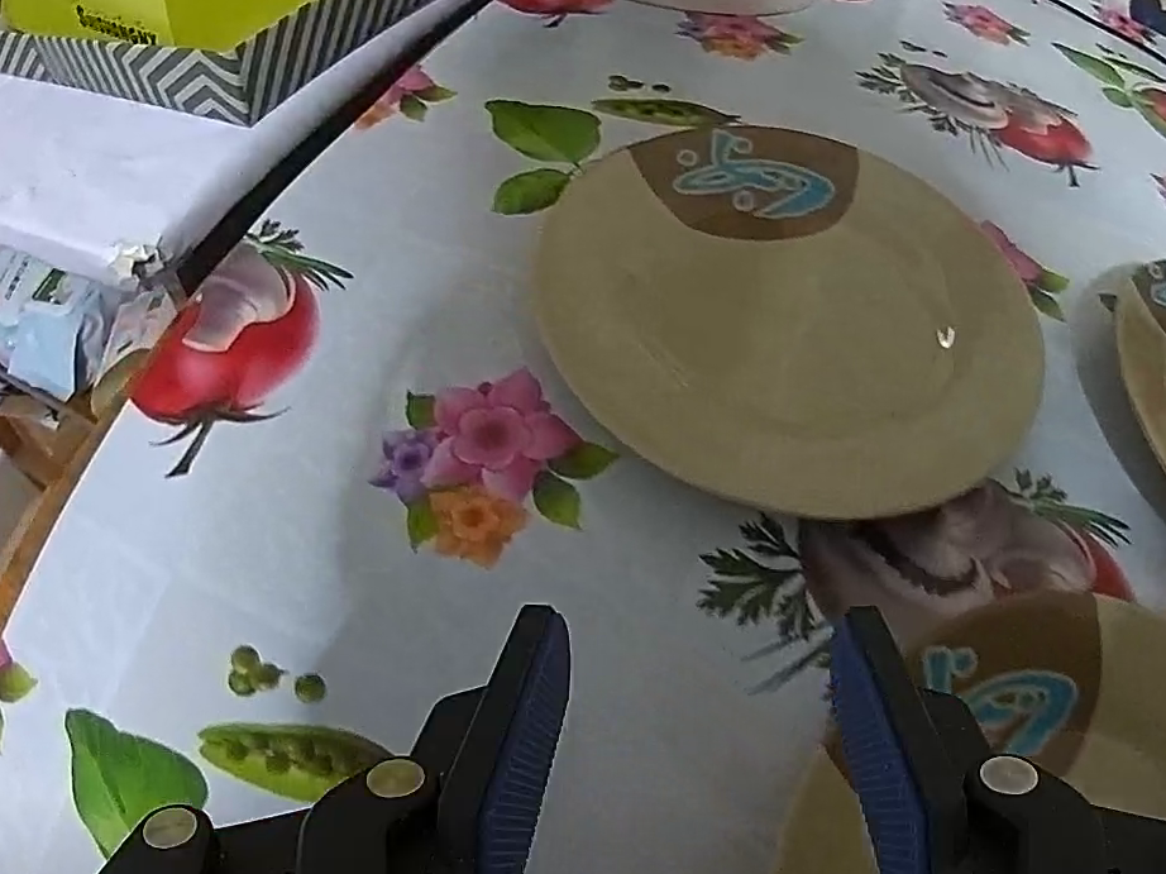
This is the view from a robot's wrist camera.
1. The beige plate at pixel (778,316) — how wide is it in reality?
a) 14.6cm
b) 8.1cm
a) 14.6cm
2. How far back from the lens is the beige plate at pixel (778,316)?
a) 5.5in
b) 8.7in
b) 8.7in
